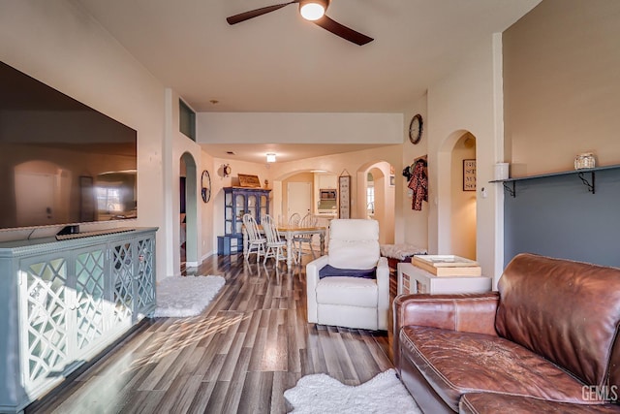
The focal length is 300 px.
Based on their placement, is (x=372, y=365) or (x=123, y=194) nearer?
(x=372, y=365)

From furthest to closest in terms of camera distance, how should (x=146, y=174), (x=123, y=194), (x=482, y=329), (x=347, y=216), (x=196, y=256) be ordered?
(x=347, y=216), (x=196, y=256), (x=146, y=174), (x=123, y=194), (x=482, y=329)

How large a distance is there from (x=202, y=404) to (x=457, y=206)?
422 cm

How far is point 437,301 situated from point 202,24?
125 inches

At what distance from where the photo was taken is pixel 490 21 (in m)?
3.00

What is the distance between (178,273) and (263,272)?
1.37 metres

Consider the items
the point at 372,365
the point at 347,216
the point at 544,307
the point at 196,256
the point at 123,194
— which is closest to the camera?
the point at 544,307

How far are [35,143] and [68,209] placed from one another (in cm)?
53

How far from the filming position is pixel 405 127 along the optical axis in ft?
18.9

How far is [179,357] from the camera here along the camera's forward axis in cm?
236

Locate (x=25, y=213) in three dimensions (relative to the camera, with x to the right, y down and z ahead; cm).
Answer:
(-173, 4, 184)

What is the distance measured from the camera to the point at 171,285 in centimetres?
416

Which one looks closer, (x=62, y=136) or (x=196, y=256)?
(x=62, y=136)

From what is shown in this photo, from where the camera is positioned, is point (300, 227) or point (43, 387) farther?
point (300, 227)

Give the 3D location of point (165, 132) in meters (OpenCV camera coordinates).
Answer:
(-2.15, -1.11, 4.50)

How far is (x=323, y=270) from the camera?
3.32 m

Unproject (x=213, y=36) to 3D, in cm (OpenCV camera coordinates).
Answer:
(-100, -178, 315)

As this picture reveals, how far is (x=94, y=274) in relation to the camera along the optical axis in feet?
7.31

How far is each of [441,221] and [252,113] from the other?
3.89m

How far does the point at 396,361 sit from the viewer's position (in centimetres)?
198

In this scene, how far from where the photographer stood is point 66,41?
8.23 feet

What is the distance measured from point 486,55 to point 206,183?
562 cm

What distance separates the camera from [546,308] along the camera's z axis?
1.52 metres
